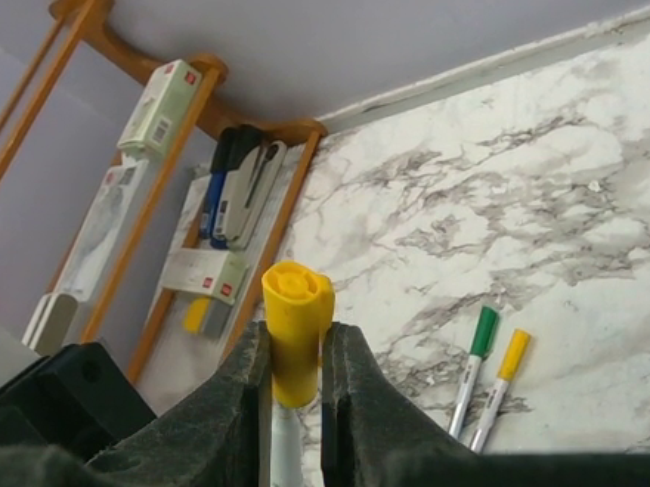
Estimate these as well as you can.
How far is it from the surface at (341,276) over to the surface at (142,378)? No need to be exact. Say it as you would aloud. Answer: Three hundred sixteen millimetres.
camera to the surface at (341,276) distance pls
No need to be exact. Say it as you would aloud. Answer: Six hundred fifty-one millimetres.
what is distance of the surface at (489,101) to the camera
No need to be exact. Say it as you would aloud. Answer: Six hundred twenty-nine millimetres.
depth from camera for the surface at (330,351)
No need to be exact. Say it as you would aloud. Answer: One hundred twenty-two millimetres.
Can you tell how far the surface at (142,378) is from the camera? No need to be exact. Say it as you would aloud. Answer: Seven hundred ninety-eight millimetres.
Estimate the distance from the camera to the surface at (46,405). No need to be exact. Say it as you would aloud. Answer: Two hundred seventeen millimetres.
